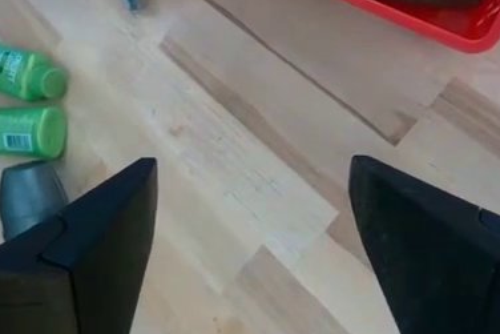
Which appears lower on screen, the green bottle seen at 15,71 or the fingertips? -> the fingertips
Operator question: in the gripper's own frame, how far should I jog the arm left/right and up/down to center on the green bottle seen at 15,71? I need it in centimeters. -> left 16.2 cm; down 3.0 cm
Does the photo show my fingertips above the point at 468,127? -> no
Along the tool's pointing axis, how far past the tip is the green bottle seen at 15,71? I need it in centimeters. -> 21.0 cm
